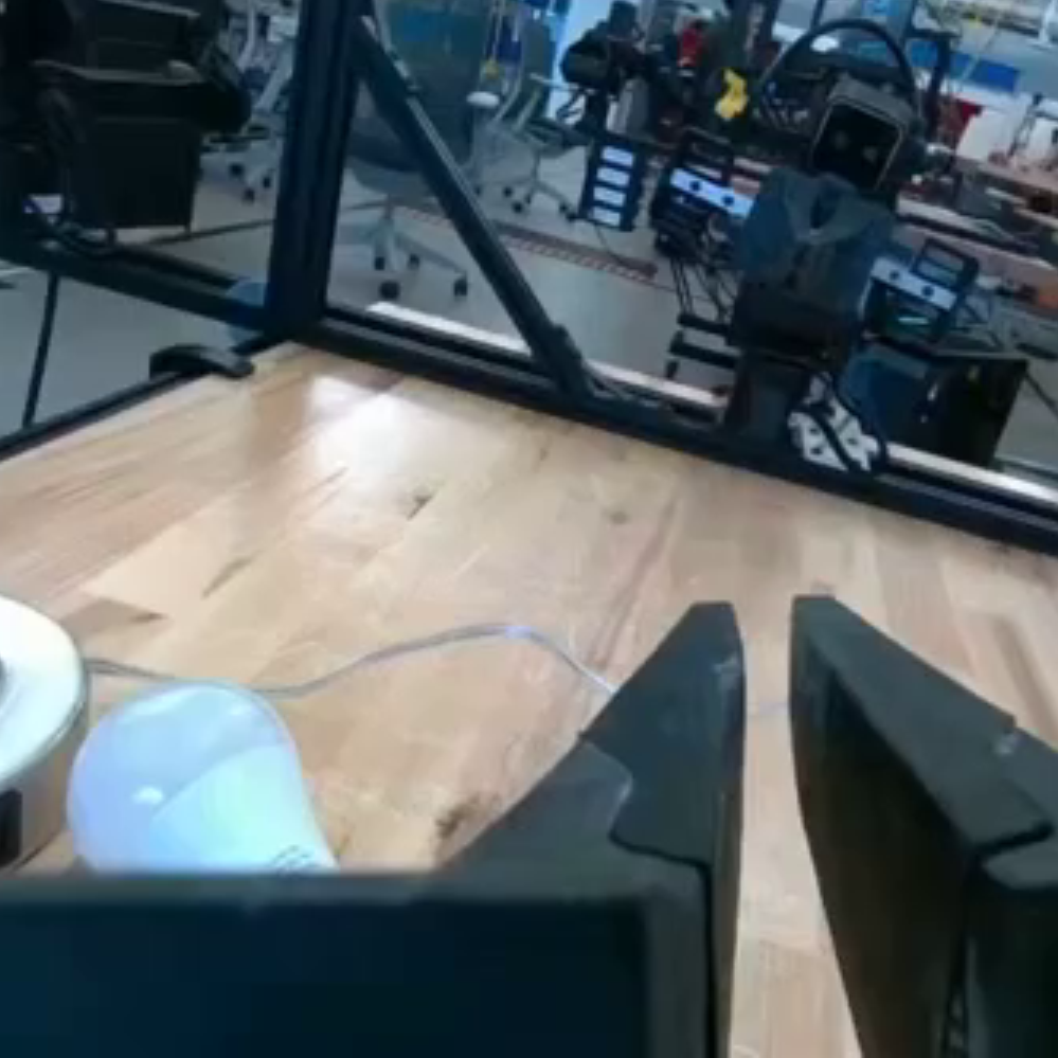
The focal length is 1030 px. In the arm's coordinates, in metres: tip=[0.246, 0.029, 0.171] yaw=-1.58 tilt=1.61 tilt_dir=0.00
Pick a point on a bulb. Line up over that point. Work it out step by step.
Bulb: at (189, 802)
Where the gripper would land: below the picture
Gap right in the picture ≈ -0.096 m
Gap up in the picture ≈ 0.129 m
Picture right, in the arm's axes = (cos(yaw), sin(yaw)) = (cos(-1.58), sin(-1.58)) = (-0.009, -1.000)
Picture up, in the arm's axes = (-sin(yaw), cos(yaw)) = (1.000, -0.009)
Move = gap right × picture right + gap up × picture up = -0.096 × (-0.009, -1.000) + 0.129 × (1.000, -0.009) = (0.130, 0.095) m
Target = tip + move = (0.246, 0.029) + (0.130, 0.095) = (0.376, 0.124) m
Distance to move = √(0.130² + 0.095²) = 0.161 m
Lined up before the move (within 0.02 m)? 0.161 ≥ 0.02, so no
